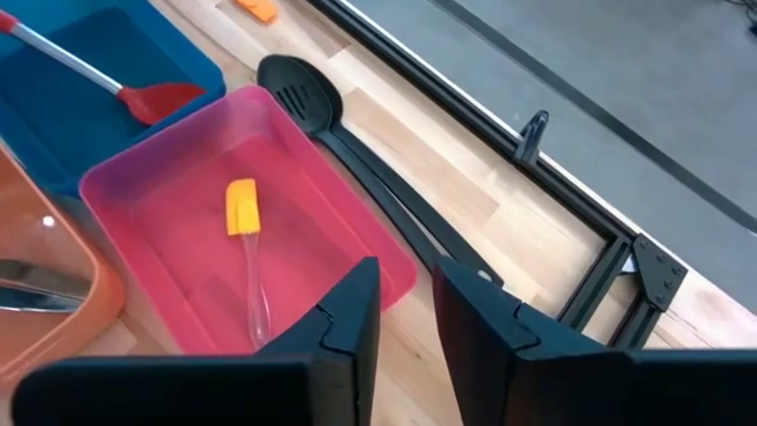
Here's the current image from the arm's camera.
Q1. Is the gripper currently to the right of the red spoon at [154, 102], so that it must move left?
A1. Yes.

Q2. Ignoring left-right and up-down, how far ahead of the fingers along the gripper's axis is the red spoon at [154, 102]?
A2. 13.1 in.

